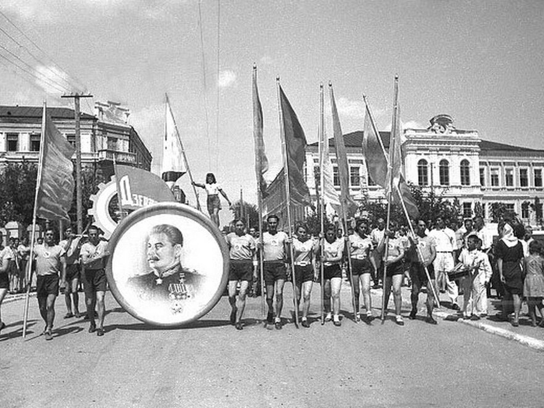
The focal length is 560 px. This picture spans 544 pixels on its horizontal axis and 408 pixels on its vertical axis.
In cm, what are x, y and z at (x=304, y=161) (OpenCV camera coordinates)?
(66, -87, 1156)

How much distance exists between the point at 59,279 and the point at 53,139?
109 inches

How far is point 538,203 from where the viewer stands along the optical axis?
258 feet

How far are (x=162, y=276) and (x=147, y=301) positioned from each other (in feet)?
1.65

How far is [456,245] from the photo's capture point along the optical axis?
1524 cm

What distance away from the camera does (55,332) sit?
10.1 m

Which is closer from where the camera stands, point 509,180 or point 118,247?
point 118,247

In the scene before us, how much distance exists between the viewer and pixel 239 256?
10.4m

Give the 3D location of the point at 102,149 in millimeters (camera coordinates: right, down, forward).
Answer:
(-17012, -5433, 55887)

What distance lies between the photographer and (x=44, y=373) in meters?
7.15

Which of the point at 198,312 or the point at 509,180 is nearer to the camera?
the point at 198,312

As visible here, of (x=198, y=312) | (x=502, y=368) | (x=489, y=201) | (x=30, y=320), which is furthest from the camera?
(x=489, y=201)

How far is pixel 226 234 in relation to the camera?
12325 millimetres

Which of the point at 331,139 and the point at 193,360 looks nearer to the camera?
the point at 193,360

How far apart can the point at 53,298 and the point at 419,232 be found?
23.6 ft

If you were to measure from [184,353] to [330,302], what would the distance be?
3663mm

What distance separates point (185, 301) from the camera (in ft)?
32.3

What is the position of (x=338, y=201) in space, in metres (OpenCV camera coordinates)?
(1.45, -0.06, 12.30)

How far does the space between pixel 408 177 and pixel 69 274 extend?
63925 millimetres

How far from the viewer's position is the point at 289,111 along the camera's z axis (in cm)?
1135

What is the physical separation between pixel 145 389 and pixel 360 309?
23.3 feet

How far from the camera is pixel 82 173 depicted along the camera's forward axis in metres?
46.2

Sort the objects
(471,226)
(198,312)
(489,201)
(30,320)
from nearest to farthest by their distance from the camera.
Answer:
(198,312) < (30,320) < (471,226) < (489,201)
